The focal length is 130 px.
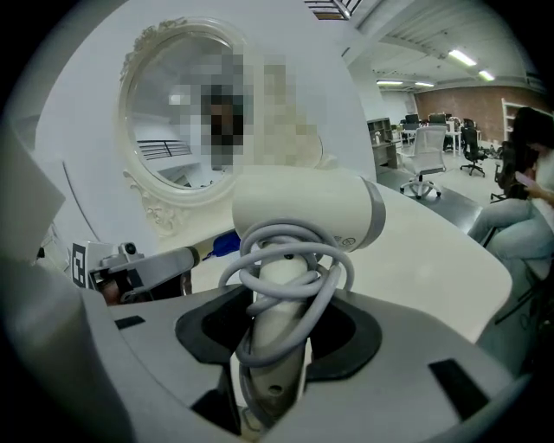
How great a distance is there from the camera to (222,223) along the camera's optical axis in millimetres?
309

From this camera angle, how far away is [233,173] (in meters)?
0.327

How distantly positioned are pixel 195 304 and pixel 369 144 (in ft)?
1.712

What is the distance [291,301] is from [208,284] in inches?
11.68

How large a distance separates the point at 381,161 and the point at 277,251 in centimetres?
401.1

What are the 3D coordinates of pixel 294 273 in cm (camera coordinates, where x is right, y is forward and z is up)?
(1.0, 8.5, -3.7)

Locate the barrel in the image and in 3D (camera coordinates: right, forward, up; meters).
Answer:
(303, 210), at (0.018, 0.095, 0.007)

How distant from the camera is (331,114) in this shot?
10.98 inches

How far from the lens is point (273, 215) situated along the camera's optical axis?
9.6 centimetres

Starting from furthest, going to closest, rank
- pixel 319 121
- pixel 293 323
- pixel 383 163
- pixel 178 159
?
pixel 178 159 → pixel 383 163 → pixel 319 121 → pixel 293 323

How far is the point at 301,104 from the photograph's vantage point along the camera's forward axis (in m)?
0.257

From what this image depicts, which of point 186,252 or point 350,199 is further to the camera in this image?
point 186,252

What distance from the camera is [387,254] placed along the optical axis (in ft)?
0.584

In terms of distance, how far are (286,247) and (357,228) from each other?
6.1 centimetres

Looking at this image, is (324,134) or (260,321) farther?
(324,134)

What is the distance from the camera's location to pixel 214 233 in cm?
29.9

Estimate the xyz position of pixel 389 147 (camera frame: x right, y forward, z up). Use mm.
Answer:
(2768, 2444, 1821)

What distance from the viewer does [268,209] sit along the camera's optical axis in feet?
0.317

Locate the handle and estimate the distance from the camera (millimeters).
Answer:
(274,334), 69 millimeters
